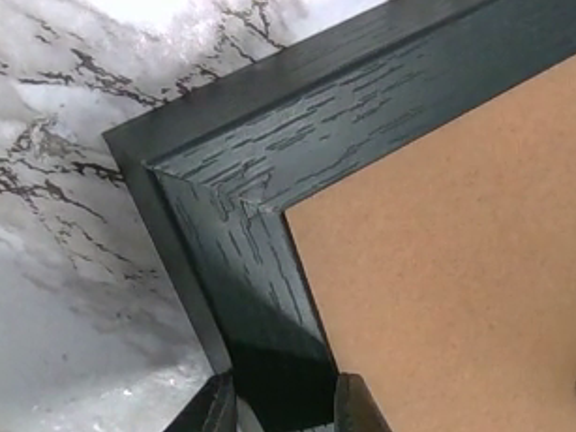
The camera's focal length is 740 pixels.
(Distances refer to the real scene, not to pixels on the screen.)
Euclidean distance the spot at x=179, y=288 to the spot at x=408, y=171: 5 centimeters.
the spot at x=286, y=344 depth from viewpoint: 14 centimeters.
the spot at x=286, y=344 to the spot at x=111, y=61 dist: 6 centimeters.
